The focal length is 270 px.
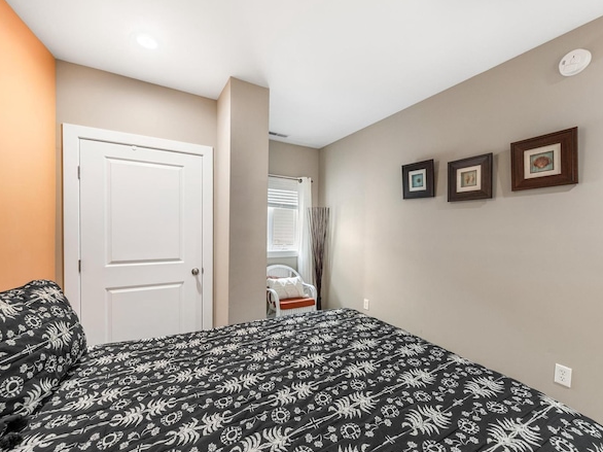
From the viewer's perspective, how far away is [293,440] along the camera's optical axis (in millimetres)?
796

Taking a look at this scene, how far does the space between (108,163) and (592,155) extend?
3.39 metres

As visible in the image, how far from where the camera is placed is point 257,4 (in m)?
1.60

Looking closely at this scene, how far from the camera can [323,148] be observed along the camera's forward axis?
4.08 metres

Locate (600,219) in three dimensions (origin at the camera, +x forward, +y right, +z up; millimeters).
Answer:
(1551, 1772, 35)

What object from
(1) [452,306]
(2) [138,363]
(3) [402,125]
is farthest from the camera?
(3) [402,125]

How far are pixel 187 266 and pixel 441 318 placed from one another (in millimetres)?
2398

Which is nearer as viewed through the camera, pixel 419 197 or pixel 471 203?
pixel 471 203

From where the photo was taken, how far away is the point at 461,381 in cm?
110

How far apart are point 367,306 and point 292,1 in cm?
295

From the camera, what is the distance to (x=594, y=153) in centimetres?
159

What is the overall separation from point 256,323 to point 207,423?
0.92m

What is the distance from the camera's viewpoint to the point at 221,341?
4.94ft

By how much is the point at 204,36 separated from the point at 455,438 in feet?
8.05

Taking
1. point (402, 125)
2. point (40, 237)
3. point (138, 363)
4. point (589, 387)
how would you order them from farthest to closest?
1. point (402, 125)
2. point (40, 237)
3. point (589, 387)
4. point (138, 363)

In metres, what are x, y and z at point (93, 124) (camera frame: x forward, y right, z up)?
(2.23, -1.66, 0.81)

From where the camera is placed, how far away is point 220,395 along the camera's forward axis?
1011 millimetres

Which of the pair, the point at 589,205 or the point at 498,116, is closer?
the point at 589,205

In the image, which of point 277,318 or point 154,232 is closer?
point 277,318

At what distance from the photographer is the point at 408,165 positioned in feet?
9.05

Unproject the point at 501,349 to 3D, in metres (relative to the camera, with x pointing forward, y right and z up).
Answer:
(1.98, 1.52, -0.94)

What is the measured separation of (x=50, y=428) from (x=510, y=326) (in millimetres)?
2571

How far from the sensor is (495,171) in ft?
6.82
